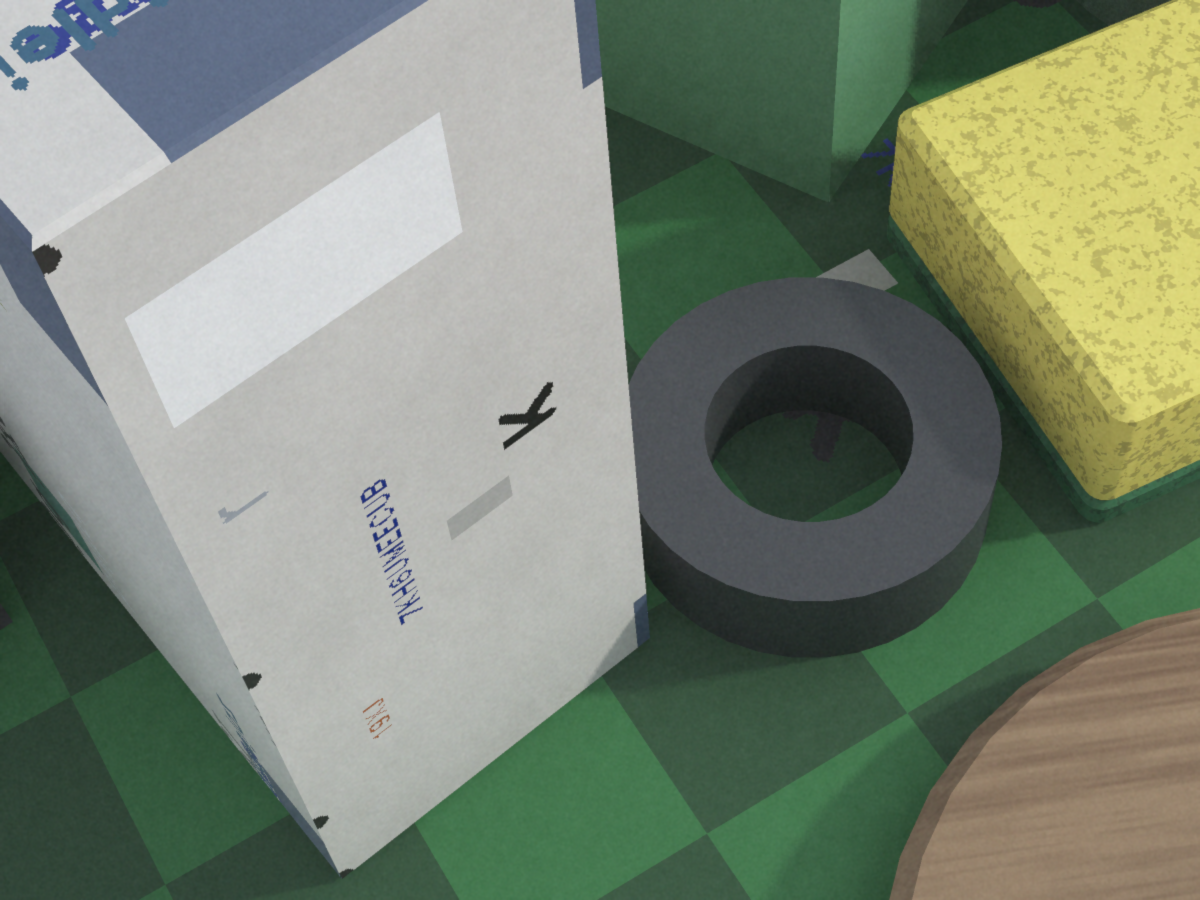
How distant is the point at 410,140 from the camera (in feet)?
0.622

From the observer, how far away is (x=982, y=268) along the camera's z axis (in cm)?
31.6

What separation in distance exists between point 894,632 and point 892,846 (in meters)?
0.033

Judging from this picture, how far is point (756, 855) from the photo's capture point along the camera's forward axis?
0.294 meters

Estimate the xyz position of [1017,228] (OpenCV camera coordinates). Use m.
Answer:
(0.064, -0.034, 0.310)

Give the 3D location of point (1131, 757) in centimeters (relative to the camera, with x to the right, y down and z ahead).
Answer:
(7.5, 4.3, 28.4)

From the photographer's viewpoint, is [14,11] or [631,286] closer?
[14,11]

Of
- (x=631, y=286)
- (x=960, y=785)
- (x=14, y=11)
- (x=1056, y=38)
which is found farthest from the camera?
(x=1056, y=38)

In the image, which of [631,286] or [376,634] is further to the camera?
[631,286]

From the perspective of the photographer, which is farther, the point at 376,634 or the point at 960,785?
the point at 960,785

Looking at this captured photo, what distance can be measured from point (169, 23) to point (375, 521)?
73 mm

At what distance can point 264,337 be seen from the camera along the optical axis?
19.5 centimetres

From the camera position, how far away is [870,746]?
0.991 feet

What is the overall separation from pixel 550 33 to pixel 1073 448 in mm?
147

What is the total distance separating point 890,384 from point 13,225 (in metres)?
0.175

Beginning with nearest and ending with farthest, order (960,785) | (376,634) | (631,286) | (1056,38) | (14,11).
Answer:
1. (14,11)
2. (376,634)
3. (960,785)
4. (631,286)
5. (1056,38)

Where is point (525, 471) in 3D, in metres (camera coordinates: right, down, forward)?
(-0.009, 0.003, 0.249)

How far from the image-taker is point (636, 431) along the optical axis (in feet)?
1.021

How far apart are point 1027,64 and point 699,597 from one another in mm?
103

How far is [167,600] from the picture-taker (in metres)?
0.254

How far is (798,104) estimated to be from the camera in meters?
0.339

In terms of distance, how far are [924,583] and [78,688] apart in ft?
0.433

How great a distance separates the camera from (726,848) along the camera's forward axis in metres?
0.295
